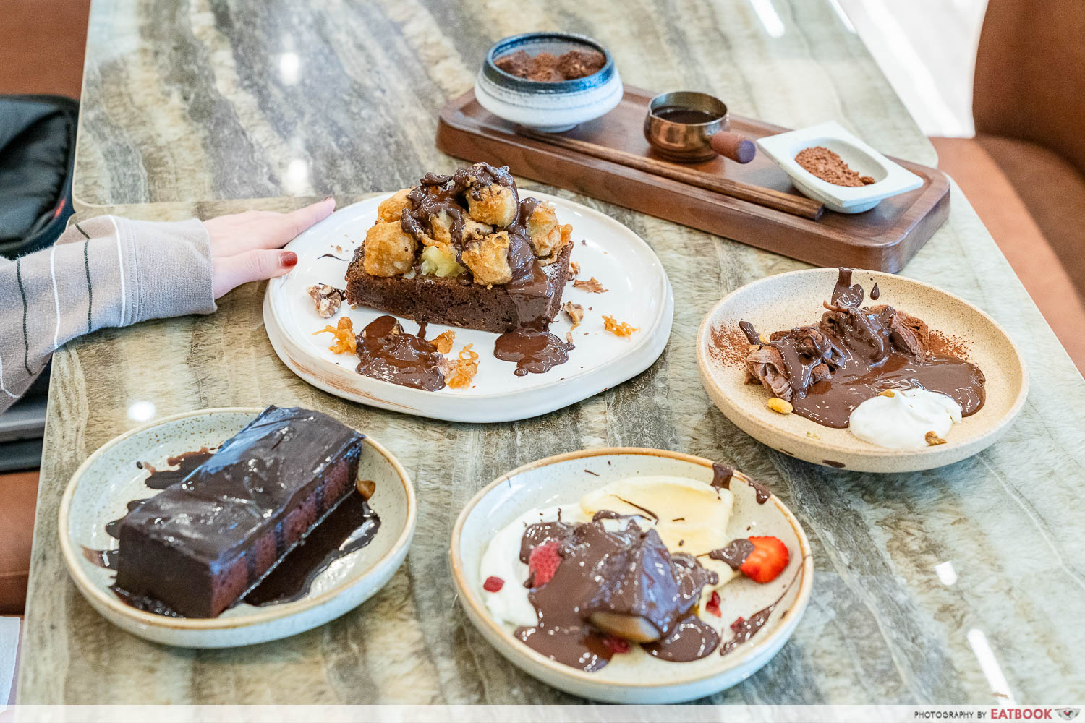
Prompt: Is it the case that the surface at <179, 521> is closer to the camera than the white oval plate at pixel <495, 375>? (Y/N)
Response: Y

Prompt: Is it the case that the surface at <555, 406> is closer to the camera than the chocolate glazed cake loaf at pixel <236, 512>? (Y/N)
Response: N

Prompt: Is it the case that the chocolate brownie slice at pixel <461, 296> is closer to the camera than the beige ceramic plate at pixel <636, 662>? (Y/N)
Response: N

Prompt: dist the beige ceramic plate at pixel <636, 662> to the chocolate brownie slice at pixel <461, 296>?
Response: 32.5 cm

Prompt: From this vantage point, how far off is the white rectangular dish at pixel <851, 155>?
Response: 110.2 cm

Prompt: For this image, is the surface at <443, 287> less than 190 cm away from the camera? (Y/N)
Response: Y

